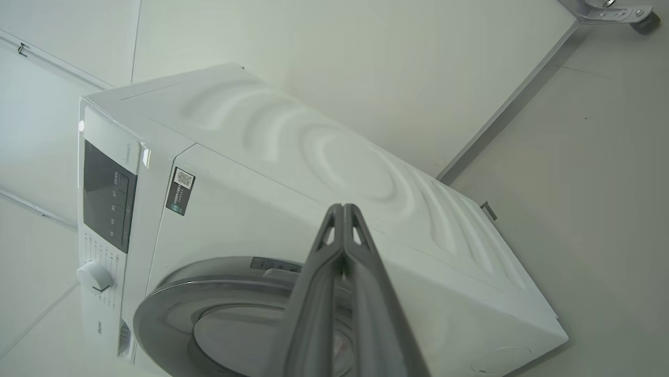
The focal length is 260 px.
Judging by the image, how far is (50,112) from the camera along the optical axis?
107.6cm

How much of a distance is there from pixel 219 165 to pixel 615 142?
2.539ft

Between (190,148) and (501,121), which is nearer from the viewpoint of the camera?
(190,148)

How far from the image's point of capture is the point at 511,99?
775mm

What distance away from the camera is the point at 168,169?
11.14 inches

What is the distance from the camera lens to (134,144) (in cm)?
27.2

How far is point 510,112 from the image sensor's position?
2.792 ft

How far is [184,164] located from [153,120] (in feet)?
0.243

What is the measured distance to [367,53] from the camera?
72.9 cm

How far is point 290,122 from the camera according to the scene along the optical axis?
0.486 m

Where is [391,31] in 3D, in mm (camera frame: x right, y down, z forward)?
(159, -486, 698)

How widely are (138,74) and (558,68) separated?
51.92 inches

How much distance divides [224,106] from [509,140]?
2.752 ft

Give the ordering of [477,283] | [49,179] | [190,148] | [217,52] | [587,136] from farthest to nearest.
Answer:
1. [49,179]
2. [217,52]
3. [587,136]
4. [477,283]
5. [190,148]

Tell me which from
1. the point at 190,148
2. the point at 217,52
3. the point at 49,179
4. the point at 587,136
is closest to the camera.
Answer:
the point at 190,148

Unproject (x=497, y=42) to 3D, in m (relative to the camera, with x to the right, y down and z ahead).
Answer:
(0.454, -0.460, 0.693)

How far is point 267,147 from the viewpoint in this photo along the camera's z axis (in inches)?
15.07

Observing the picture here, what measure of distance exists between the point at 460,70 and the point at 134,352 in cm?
105.3

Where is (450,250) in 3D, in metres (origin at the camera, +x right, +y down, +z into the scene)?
(0.206, 0.074, 0.450)

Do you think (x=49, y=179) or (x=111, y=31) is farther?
(x=49, y=179)

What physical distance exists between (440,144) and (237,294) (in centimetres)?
77.3

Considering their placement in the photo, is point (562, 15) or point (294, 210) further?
point (562, 15)

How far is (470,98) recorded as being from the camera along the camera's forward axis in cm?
77.3
